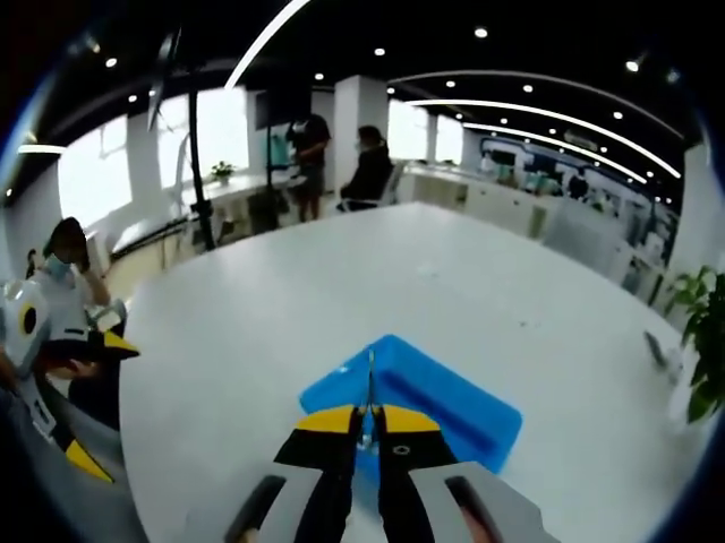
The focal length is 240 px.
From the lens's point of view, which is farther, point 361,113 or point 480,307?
point 361,113

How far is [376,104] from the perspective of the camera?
2.832 m

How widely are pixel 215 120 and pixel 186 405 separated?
4.058m

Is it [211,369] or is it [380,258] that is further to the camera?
[380,258]

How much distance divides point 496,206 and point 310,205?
1895 millimetres

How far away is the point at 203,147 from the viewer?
2.542 m

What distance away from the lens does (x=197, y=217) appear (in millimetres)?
629

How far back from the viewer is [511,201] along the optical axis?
1931 millimetres

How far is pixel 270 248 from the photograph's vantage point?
580 millimetres

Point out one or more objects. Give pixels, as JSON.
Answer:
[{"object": "tweezers", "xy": [370, 379]}]

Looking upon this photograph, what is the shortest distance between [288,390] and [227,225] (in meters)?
1.904

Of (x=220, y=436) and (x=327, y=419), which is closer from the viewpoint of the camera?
(x=327, y=419)

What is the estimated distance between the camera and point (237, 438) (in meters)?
0.186

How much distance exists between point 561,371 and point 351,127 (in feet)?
12.071

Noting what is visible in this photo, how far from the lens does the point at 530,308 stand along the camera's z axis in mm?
387

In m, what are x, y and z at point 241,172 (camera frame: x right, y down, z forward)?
(-2.009, -1.881, 3.194)

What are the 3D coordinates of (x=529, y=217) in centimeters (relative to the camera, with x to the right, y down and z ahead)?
(156.6, -67.7, 184.1)

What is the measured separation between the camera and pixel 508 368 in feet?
0.898
